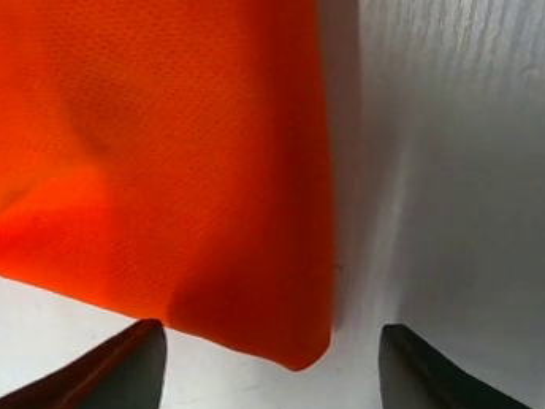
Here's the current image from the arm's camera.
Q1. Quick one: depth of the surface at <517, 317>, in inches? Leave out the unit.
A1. 5.4

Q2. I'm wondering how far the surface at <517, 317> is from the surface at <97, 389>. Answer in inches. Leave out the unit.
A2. 3.6

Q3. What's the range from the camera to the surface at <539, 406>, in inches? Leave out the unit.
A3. 5.5

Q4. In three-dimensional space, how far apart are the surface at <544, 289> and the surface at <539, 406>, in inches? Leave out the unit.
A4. 1.2

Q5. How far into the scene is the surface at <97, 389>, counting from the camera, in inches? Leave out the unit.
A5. 3.9

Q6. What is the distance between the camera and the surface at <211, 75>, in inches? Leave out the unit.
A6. 5.1

